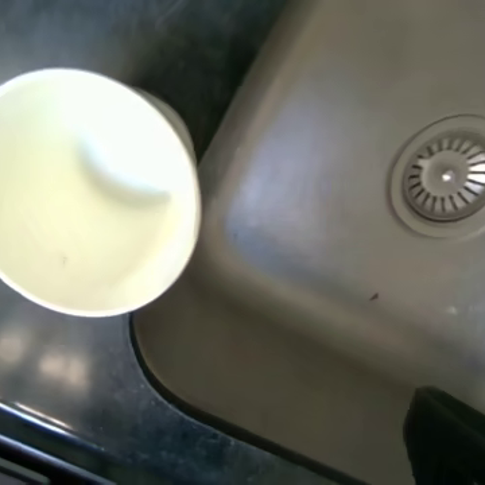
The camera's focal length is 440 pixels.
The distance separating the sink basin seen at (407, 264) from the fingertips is twenty-four centimetres.
